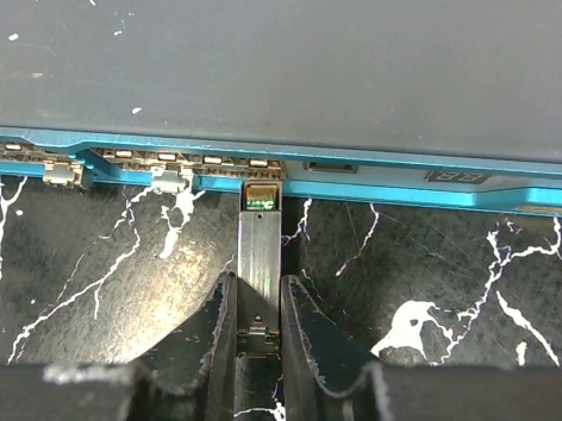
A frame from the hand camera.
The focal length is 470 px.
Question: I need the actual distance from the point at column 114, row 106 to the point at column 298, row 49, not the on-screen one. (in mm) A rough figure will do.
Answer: 52 mm

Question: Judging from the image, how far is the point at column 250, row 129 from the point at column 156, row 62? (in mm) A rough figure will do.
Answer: 33 mm

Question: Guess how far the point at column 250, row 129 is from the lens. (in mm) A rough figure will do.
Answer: 122 mm

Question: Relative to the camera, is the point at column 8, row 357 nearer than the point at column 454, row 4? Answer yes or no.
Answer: no

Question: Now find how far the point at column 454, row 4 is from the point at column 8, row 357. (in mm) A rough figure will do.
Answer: 180 mm

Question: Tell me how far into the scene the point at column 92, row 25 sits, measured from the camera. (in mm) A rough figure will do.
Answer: 132 mm

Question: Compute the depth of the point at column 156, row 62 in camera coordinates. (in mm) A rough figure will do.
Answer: 128 mm

